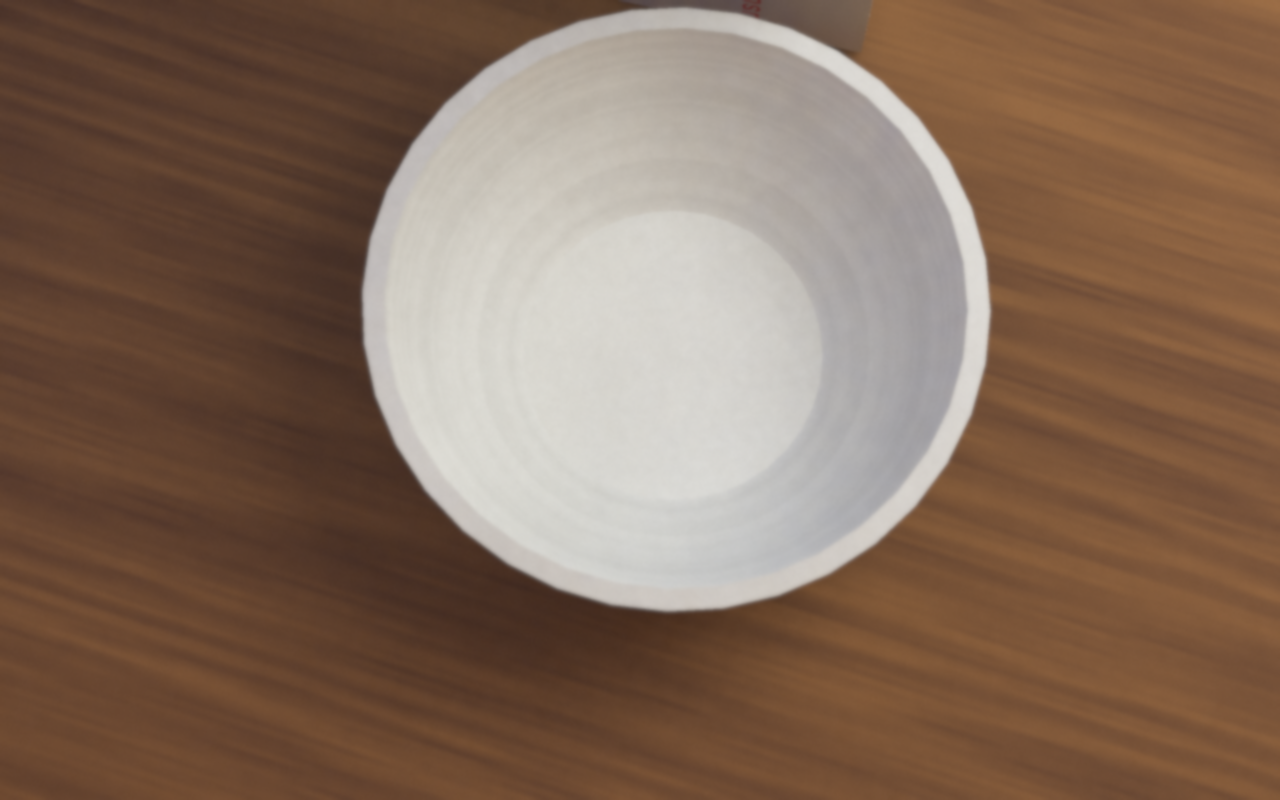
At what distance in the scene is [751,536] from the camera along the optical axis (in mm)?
402

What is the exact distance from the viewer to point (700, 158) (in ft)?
1.372

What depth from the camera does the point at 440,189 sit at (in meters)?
0.401

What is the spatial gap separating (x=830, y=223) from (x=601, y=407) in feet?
0.141

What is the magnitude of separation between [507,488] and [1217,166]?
119mm

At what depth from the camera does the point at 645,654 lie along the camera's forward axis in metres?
0.410

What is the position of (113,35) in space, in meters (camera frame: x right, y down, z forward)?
(-0.080, -0.055, 0.432)

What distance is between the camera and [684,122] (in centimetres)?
41.5

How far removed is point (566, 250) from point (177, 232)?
0.192 feet

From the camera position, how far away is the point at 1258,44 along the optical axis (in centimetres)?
43.3

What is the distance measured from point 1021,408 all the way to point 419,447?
9.3cm

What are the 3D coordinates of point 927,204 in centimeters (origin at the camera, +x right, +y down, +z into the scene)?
(4.0, -2.7, 39.8)

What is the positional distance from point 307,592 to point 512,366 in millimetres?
44

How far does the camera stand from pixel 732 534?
403 mm

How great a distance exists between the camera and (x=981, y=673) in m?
0.409

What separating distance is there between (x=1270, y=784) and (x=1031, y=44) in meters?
0.116

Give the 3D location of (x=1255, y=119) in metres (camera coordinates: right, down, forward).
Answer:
(0.093, -0.042, 0.430)

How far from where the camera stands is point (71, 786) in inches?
15.92
